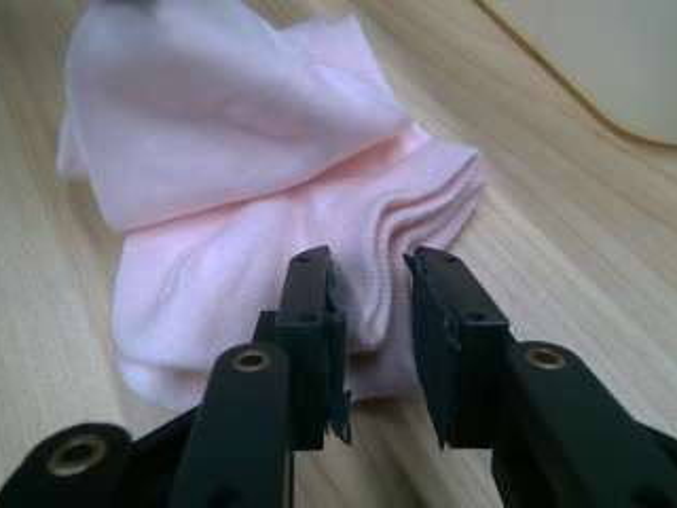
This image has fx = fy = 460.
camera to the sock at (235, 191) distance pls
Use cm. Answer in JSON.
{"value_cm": 10.1}
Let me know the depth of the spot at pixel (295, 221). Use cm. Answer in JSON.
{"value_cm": 10.3}
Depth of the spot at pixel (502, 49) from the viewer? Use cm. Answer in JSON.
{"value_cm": 15.8}
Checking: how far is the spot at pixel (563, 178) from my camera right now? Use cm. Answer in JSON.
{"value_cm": 13.2}
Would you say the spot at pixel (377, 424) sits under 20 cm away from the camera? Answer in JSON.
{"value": true}
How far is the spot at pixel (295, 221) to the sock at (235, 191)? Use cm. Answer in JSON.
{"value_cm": 1.5}
